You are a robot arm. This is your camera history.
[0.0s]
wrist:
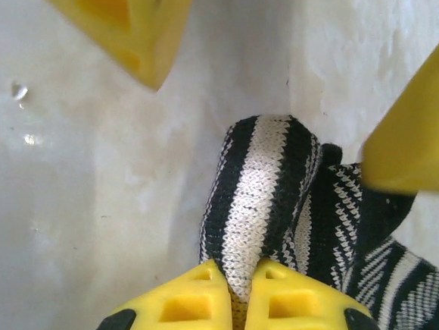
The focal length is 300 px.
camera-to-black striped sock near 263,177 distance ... 8.1cm
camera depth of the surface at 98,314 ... 8.8cm
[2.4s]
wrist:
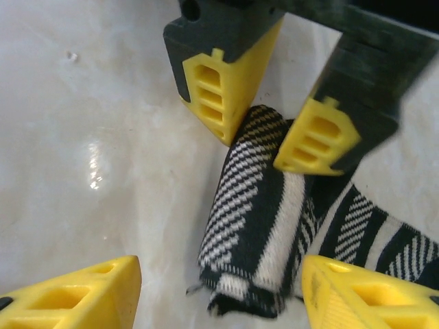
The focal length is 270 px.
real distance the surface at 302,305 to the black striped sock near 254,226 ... 8.1cm
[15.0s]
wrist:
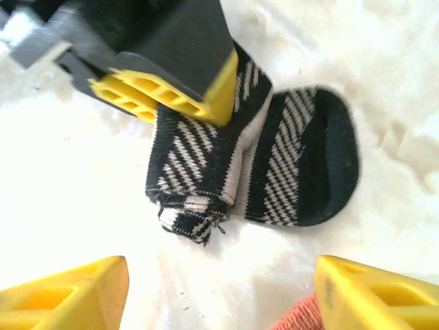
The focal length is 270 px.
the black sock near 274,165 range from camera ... 15.3cm
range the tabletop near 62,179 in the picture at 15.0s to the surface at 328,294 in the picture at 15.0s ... 18.5cm
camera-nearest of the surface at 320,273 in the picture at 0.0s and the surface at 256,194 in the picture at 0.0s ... the surface at 256,194 in the picture at 0.0s
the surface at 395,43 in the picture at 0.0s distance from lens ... 21.0cm
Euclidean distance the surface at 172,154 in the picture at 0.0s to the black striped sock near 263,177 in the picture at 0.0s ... 3.7cm
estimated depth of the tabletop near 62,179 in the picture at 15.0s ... 19.2cm
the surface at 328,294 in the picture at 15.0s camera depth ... 8.6cm
